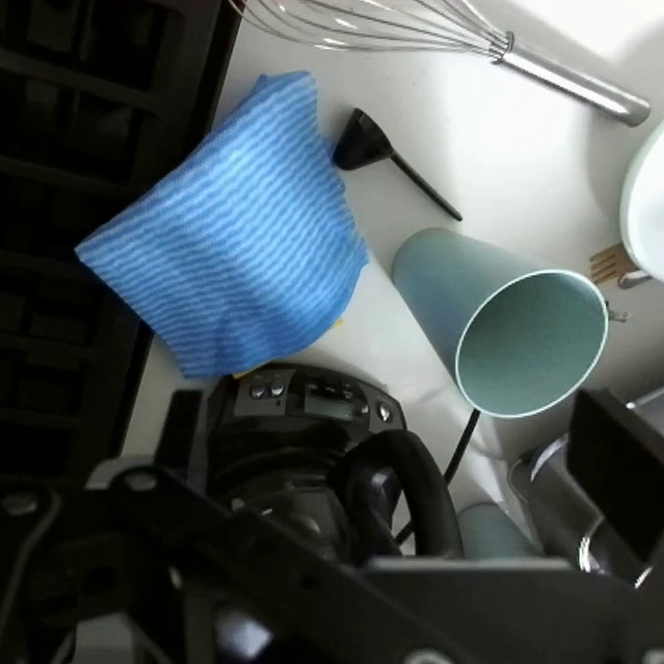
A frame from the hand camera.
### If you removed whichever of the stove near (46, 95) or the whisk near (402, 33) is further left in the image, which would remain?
the whisk

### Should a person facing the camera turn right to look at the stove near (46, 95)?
yes

